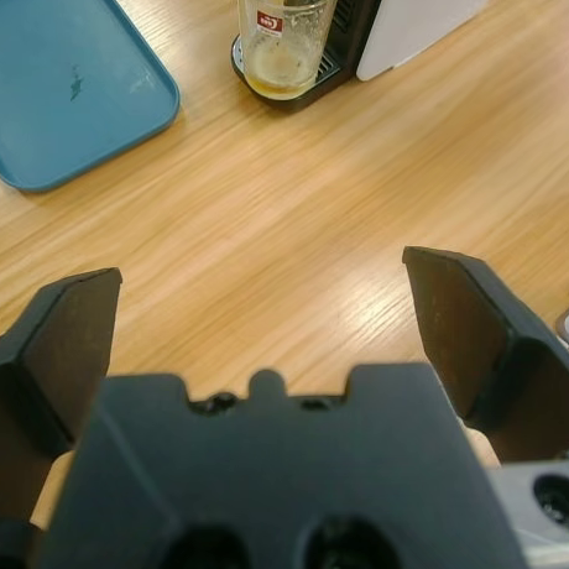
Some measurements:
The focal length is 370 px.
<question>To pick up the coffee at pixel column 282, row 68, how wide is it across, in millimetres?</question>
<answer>57 millimetres, roughly.</answer>
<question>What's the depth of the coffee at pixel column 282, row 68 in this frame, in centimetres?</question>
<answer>It's about 28.5 centimetres away.</answer>
